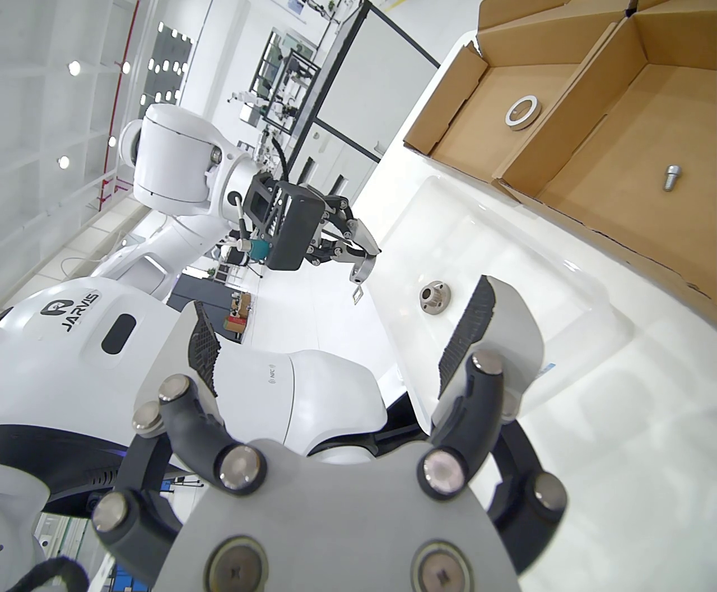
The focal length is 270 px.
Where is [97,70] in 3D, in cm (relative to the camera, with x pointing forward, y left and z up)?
(398.7, 395.1, 340.4)

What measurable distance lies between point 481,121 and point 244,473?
611 millimetres

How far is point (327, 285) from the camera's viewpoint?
2.812 m

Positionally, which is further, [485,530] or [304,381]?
[304,381]

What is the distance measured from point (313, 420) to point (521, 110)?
0.594 meters

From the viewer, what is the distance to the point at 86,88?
399.8 cm

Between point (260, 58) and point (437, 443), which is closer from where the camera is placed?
point (437, 443)

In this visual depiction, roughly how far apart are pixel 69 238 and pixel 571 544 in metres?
7.317

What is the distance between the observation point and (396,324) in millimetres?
389

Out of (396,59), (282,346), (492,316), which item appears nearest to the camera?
(492,316)

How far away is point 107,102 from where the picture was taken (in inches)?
181.15

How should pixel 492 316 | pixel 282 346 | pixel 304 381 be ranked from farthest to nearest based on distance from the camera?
pixel 282 346 → pixel 304 381 → pixel 492 316

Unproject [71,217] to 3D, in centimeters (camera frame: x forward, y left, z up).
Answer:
(478.8, 505.7, 121.7)

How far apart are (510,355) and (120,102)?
7192mm

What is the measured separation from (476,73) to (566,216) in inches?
17.73

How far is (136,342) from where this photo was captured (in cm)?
36.0

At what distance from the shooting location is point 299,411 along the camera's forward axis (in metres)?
0.425

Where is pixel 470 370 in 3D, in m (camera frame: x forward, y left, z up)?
(0.073, -0.035, -0.024)

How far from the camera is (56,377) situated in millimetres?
279

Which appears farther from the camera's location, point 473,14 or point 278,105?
point 278,105

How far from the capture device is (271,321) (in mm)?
3861

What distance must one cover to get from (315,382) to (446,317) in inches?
9.71

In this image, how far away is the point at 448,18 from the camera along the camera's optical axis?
83.87 inches
